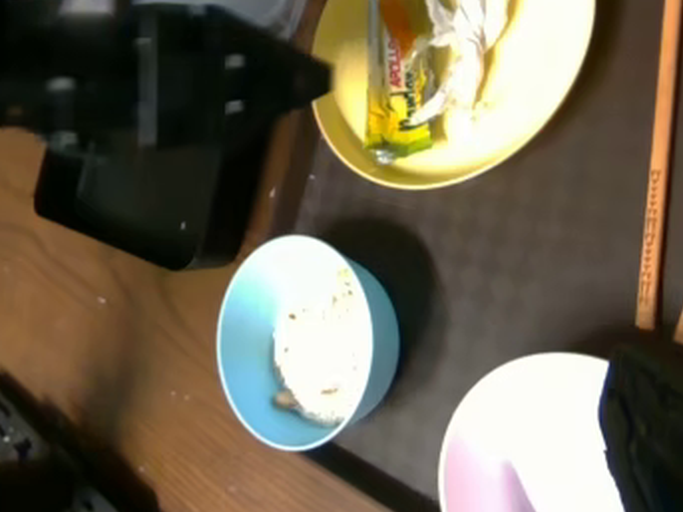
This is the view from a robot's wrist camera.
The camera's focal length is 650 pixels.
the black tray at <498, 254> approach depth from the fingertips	224 mm
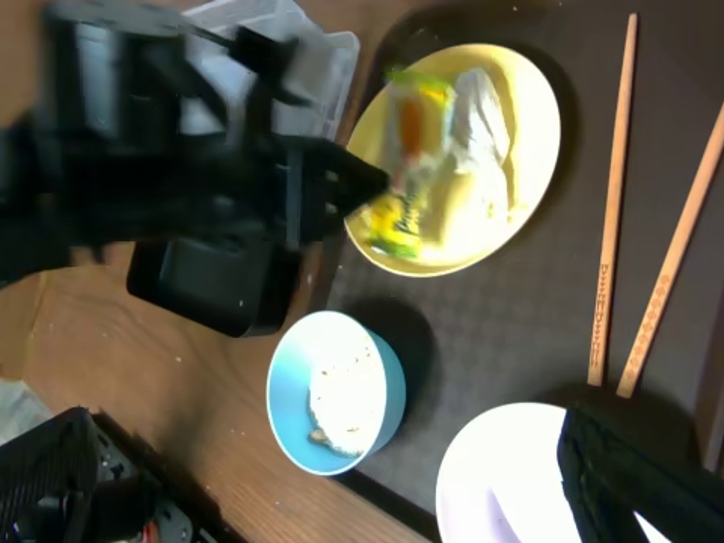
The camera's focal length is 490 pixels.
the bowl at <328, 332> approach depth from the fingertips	272 mm
